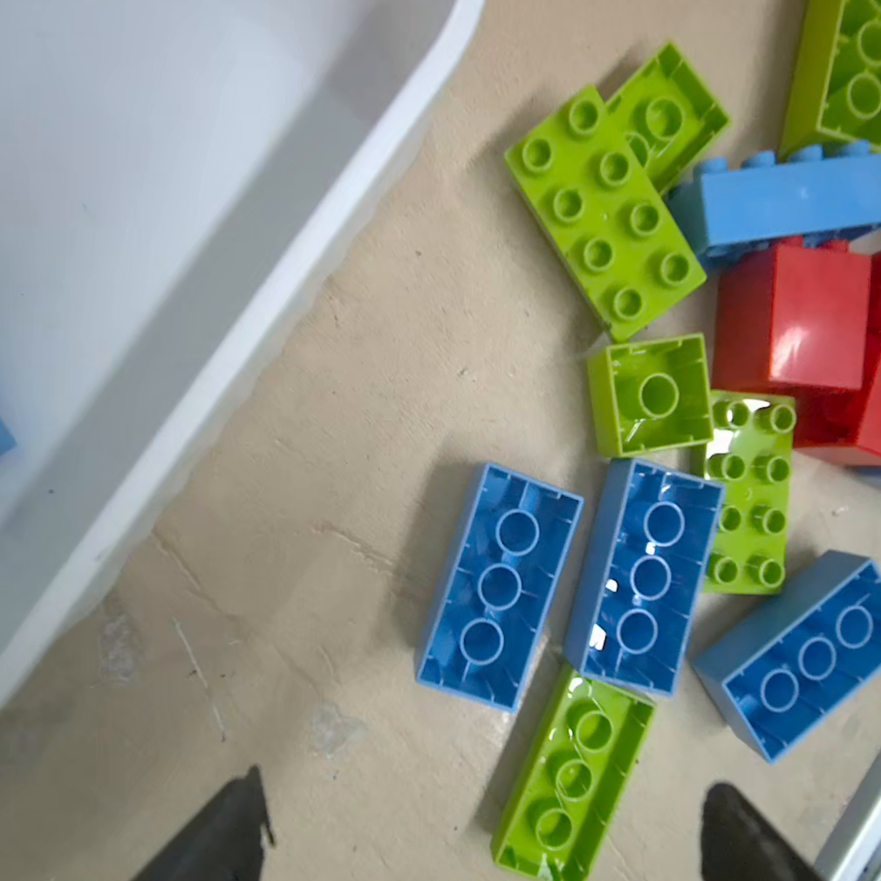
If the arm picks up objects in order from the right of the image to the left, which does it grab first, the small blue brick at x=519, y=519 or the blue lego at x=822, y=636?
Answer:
the blue lego
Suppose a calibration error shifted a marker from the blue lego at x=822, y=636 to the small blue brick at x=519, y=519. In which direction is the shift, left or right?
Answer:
left
